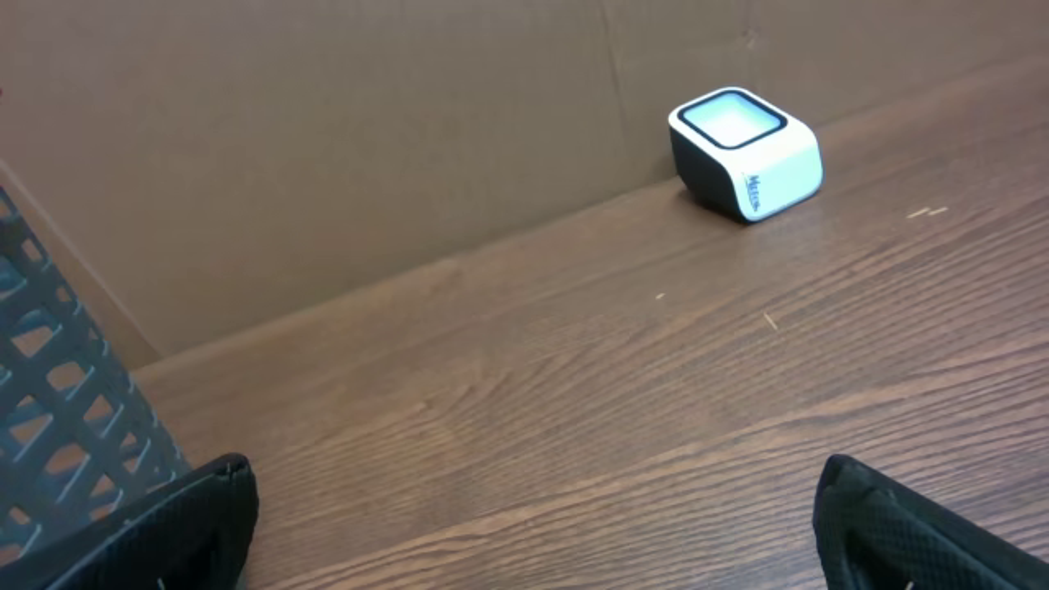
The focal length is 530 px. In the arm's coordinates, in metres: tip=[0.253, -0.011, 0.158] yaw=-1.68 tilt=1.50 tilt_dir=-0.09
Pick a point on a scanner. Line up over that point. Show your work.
Scanner: at (746, 154)
Going straight down, the gripper lands: below the picture
Offset right in the picture ~ 0.166 m
Offset up in the picture ~ 0.391 m
Picture right, in the arm's axes = (cos(yaw), sin(yaw)) = (cos(-1.68), sin(-1.68)) = (-0.109, -0.994)
Picture up, in the arm's axes = (-sin(yaw), cos(yaw)) = (0.994, -0.109)
Move = offset right * picture right + offset up * picture up = 0.166 * (-0.109, -0.994) + 0.391 * (0.994, -0.109) = (0.371, -0.208) m
New position = tip + move = (0.253, -0.011) + (0.371, -0.208) = (0.624, -0.219) m
Length of the move = sqrt(0.371**2 + (-0.208)**2) = 0.425 m
Lined up to begin with (within 0.02 m)? 0.425 >= 0.02, so no
